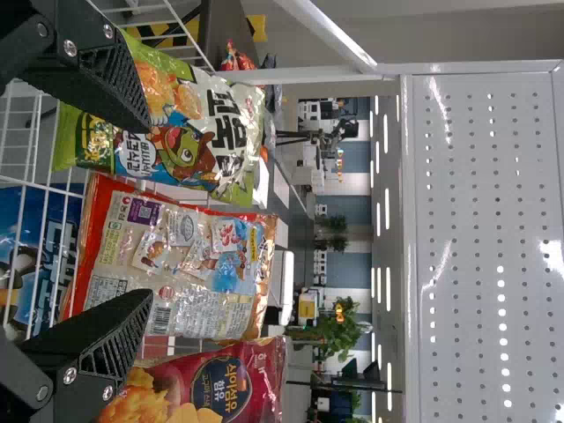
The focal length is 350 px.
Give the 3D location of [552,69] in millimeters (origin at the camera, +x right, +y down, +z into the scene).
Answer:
(315, -167, 408)

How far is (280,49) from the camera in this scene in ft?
6.55

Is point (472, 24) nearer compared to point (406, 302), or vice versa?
point (406, 302)

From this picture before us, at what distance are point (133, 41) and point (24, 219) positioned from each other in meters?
0.24

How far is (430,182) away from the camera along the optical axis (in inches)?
16.14

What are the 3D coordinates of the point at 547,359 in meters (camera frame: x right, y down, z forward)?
(0.282, 0.162, 0.372)

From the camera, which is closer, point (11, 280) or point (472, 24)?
point (11, 280)

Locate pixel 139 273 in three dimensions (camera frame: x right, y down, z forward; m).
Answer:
(-0.152, 0.067, 0.360)

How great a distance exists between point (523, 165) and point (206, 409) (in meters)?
0.45

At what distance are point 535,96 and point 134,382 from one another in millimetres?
555

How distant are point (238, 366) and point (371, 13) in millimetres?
1798

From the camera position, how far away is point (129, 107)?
0.438 feet

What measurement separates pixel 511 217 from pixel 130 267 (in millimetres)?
420

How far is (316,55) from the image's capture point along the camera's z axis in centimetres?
200.6

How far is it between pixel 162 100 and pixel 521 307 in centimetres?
44.9

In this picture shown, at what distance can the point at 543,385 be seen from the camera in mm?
369

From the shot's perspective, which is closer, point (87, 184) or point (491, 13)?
point (87, 184)

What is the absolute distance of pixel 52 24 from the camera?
0.09 metres

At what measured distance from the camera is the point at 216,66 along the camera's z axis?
123.4 centimetres

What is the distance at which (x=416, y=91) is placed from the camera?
1.399 feet

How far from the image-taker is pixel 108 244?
352 mm
